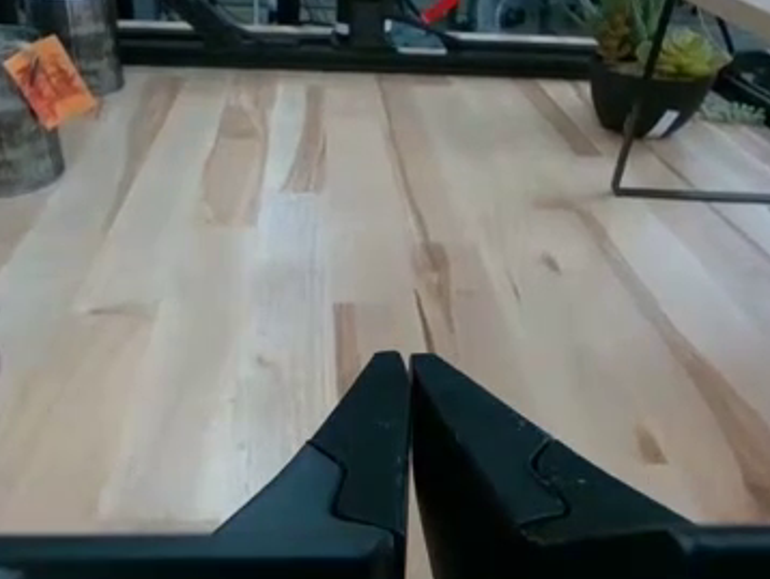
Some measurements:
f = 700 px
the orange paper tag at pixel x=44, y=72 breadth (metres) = 0.03
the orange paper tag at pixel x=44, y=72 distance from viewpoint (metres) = 0.42
